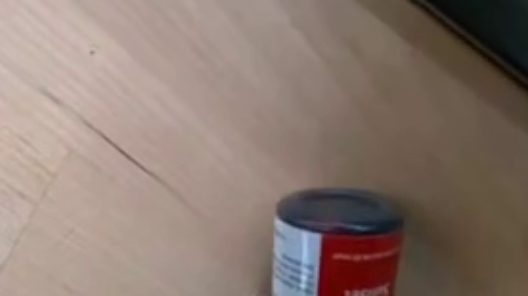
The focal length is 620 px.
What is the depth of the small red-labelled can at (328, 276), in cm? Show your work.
Actual size ≈ 1.6 cm
Edges: (271, 272), (395, 282)
Size in the image = √((395 - 271)² + (282 - 272)²) = 124 px
Depth = focal length · actual size / size in the image = 620 · 1.6 / 124 = 8.0 cm
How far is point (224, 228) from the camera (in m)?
0.099
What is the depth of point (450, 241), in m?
0.093
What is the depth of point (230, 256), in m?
0.100
